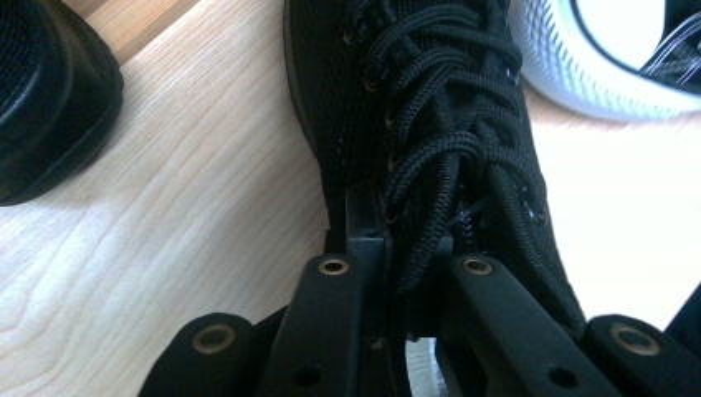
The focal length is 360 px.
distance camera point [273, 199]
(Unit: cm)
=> The camera is 17.5 cm from point [273, 199].
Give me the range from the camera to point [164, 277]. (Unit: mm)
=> I'd say 168 mm.
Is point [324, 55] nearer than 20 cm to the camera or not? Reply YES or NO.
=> YES.
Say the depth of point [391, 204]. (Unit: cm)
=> The camera is 9.1 cm from point [391, 204].
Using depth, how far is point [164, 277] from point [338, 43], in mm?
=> Roughly 130 mm in a straight line.
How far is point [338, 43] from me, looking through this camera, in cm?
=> 12.7 cm.
